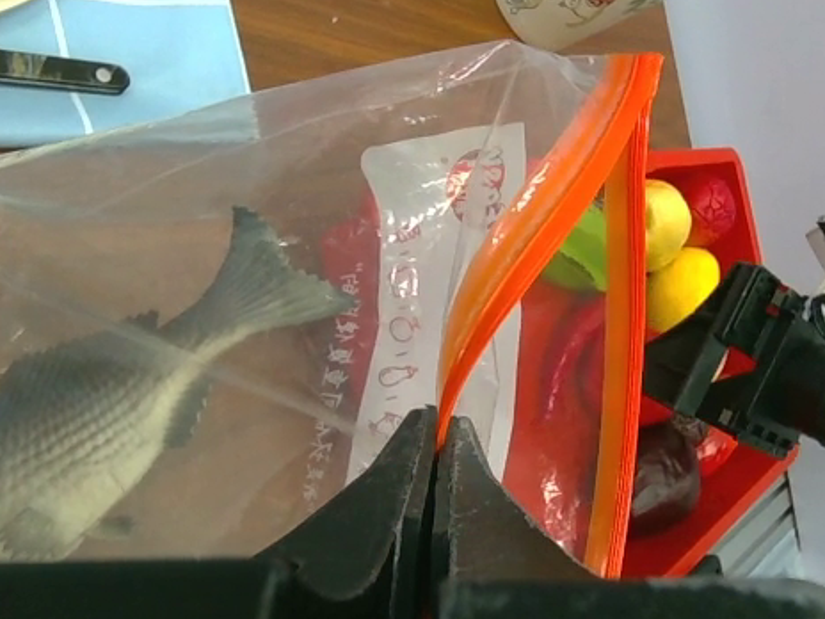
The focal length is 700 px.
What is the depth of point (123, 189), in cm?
28.8
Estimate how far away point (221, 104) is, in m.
0.331
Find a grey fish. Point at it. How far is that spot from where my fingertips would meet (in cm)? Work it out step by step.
Where the fingertips would meet: at (440, 428), depth ≈ 14.8 cm
Grey fish: at (86, 413), depth ≈ 26.5 cm
Forward = object depth - fingertip depth = 26.5 - 14.8 = 11.7 cm
Right of the fingertips ≈ -14.3 cm
Down from the fingertips ≈ 1.4 cm
Straight-line distance = √(forward² + right² + down²) = √(11.7² + (-14.3)² + 1.4²) = 18.5 cm
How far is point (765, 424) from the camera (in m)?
0.423
